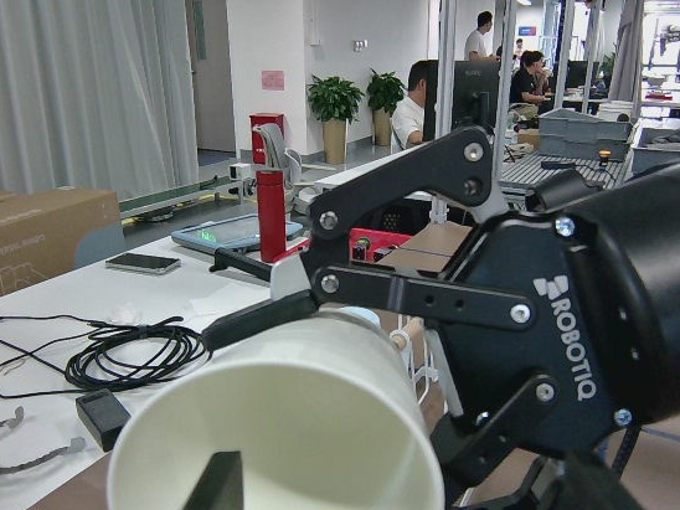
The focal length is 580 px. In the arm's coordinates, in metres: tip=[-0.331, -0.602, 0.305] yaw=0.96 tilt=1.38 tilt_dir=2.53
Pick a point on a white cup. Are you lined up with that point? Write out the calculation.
White cup: at (314, 401)
Where the gripper would land, going straight down: (410, 466)
Error right in the image ≈ -0.028 m
Error up in the image ≈ 0.010 m
Image right, in the arm's axes = (cos(yaw), sin(yaw)) = (cos(0.96), sin(0.96)) = (0.574, 0.819)
Image up, in the arm's axes = (-sin(yaw), cos(yaw)) = (-0.819, 0.574)
Move = error right · image right + error up · image up = -0.028 · (0.574, 0.819) + 0.010 · (-0.819, 0.574) = (-0.024, -0.017) m
New position = tip + move = (-0.331, -0.602) + (-0.024, -0.017) = (-0.355, -0.619) m
Length of the move = √((-0.024)² + (-0.017)²) = 0.029 m
Lined up (within 0.02 m)? 0.029 ≥ 0.02, so no
